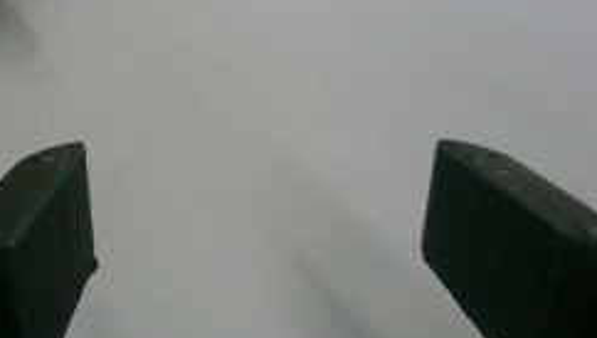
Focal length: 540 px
Is the point at (506, 117) or the point at (218, 317) the nearer one? Reply in plain English. Closer: the point at (218, 317)
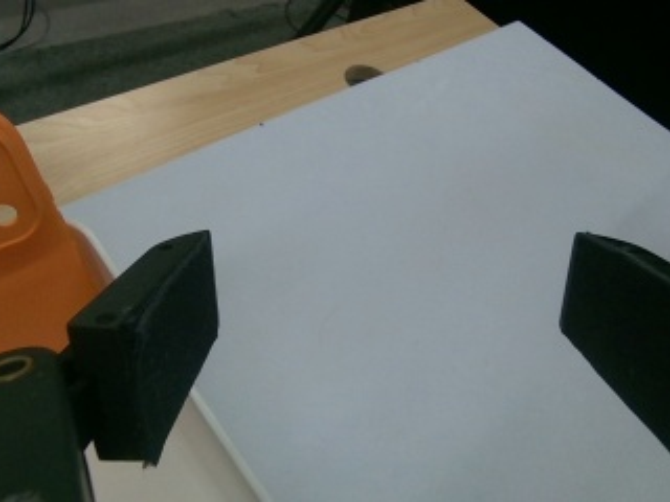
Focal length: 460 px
Is the point at (160, 141) or the point at (432, 53) the nearer one? Reply in plain English. Closer: the point at (160, 141)
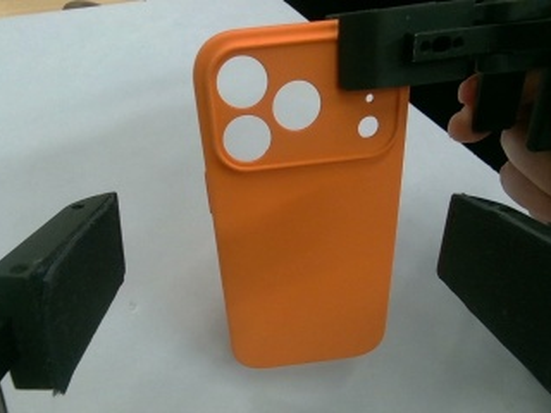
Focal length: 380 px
Is the point at (207, 215) or the point at (284, 47) the nearer one? Reply in plain English. Closer: the point at (284, 47)
